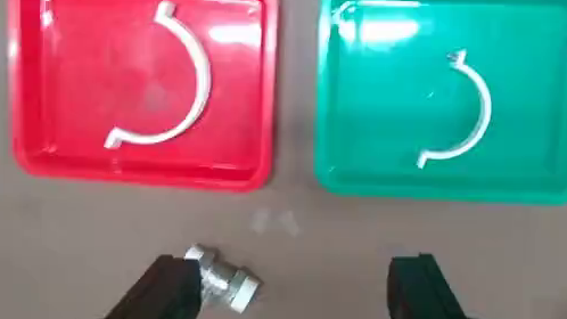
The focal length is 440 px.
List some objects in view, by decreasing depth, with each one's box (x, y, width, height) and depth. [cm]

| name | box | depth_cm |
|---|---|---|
| silver metal fitting | [184, 245, 77, 68] | 55.4 |
| white curved plastic part | [104, 0, 108, 149] | 54.5 |
| white curved plastic part | [417, 49, 75, 120] | 54.4 |

